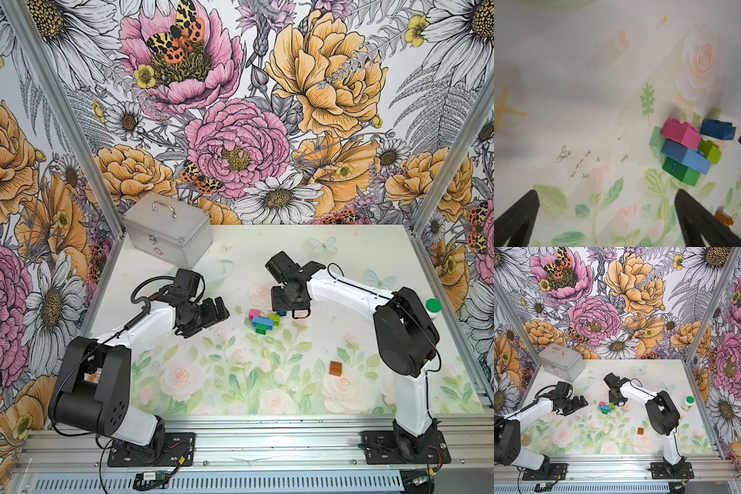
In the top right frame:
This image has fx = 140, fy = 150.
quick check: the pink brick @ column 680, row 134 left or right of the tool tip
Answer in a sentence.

I'm going with right.

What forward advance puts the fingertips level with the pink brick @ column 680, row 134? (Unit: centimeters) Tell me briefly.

About 7.4 cm.

